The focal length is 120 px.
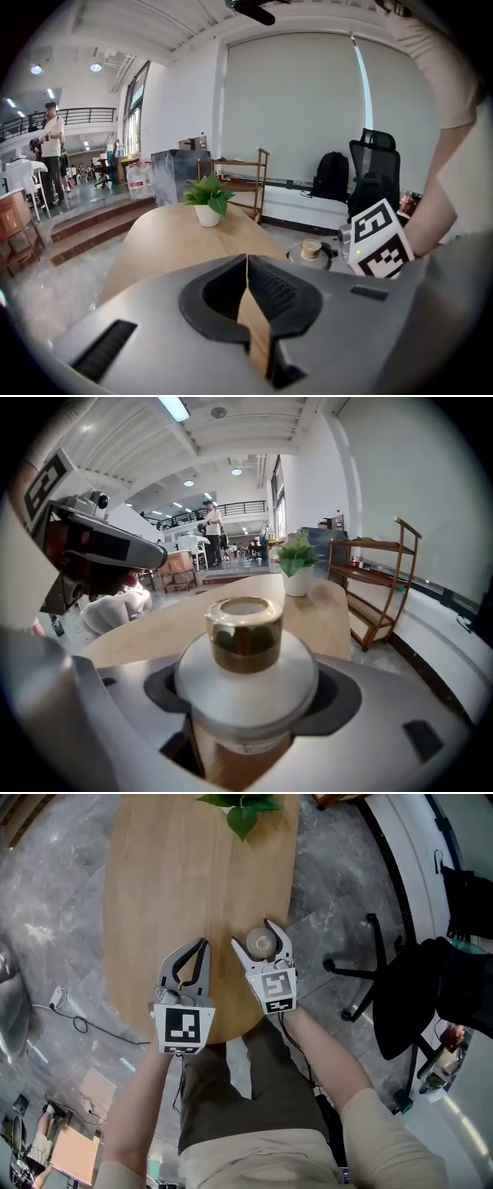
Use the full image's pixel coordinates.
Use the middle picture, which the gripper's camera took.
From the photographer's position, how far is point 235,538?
5834 mm

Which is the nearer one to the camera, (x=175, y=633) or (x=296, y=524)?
(x=175, y=633)

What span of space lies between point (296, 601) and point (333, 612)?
0.115m

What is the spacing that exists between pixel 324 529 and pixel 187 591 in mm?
2425

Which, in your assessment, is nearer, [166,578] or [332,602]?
[332,602]

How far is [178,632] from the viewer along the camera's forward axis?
0.779 ft

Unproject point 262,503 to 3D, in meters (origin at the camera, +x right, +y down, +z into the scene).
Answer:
(0.783, -4.727, 5.256)

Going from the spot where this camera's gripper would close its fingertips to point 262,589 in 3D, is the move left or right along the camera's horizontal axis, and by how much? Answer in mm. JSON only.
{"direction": "right", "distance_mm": 66}

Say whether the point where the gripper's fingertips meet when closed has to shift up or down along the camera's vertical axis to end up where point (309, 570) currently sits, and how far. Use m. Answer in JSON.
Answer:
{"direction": "up", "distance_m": 0.120}

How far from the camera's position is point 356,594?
3.126 ft

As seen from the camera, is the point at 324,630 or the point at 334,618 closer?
the point at 324,630

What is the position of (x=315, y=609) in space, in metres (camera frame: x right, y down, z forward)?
(0.180, 0.043, 0.282)

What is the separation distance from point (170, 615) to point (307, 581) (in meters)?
0.440

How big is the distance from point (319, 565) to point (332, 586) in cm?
73.8

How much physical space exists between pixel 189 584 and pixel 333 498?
275.1cm

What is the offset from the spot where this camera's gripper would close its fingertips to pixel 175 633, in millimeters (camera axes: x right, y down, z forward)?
(-161, 40, 128)

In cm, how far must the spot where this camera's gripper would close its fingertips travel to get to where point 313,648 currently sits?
13.4

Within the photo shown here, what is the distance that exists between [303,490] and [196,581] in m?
2.899

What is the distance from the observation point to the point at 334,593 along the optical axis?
0.372m

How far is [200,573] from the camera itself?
95.89 inches

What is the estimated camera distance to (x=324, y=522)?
110.1cm

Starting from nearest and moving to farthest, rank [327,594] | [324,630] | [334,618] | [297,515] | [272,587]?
[324,630] < [334,618] < [327,594] < [272,587] < [297,515]

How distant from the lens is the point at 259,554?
13.589ft

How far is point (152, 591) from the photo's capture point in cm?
248.2

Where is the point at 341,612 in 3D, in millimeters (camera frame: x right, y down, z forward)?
(242, 49, 255)

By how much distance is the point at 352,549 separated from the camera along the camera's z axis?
0.931 metres

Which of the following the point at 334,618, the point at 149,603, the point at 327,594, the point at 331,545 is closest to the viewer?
the point at 334,618
